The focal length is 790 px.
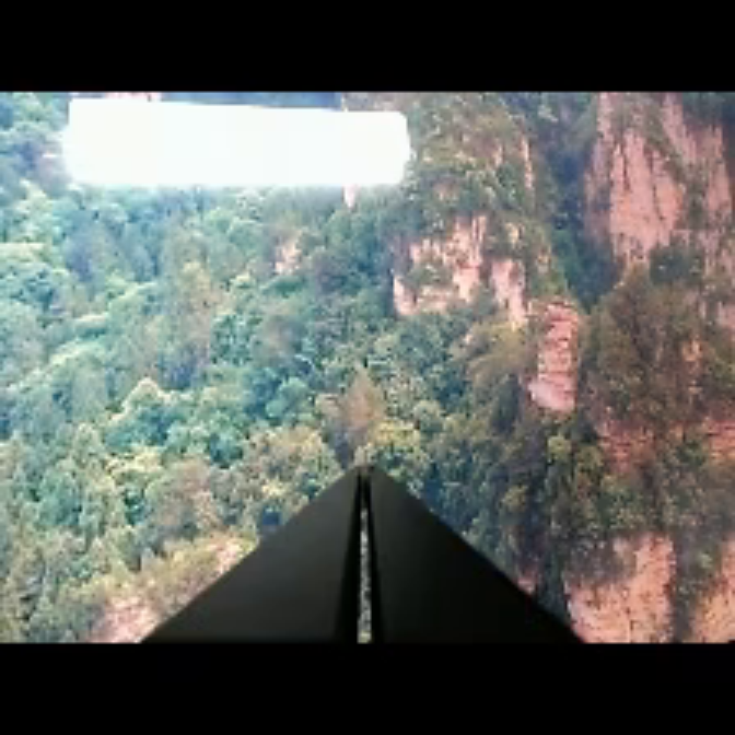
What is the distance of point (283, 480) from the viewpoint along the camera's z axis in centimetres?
39.1

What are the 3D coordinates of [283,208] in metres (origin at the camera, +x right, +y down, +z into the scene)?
(-0.030, -0.088, 0.402)

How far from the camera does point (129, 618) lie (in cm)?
35.8

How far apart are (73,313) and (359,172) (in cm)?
16.5

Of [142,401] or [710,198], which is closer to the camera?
[142,401]

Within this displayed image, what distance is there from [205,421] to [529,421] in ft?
0.614

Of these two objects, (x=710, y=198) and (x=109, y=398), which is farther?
(x=710, y=198)

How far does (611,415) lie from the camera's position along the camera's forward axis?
47.3 cm

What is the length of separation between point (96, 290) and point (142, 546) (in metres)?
0.120

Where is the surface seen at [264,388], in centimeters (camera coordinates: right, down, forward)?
(-3.9, 0.4, 39.1)

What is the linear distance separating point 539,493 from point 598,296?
12.6cm

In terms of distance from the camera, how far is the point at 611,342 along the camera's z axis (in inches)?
18.78

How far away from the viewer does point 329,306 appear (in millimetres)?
408

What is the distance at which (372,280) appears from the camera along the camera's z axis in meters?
0.418

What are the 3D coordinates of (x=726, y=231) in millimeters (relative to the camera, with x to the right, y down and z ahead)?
(254, -99, 522)

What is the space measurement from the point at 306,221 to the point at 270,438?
0.113m

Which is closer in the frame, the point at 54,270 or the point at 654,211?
the point at 54,270

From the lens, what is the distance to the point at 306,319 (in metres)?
0.402

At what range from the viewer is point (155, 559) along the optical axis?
14.35 inches

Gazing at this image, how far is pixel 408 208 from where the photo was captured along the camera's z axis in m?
0.430

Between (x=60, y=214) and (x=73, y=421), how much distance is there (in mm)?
95
